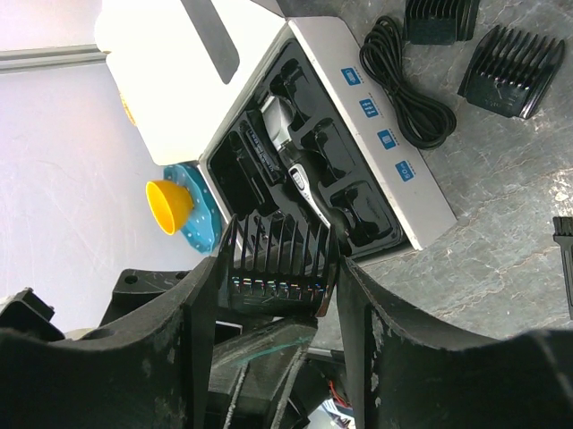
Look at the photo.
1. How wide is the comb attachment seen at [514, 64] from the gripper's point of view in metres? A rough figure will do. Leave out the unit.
0.05
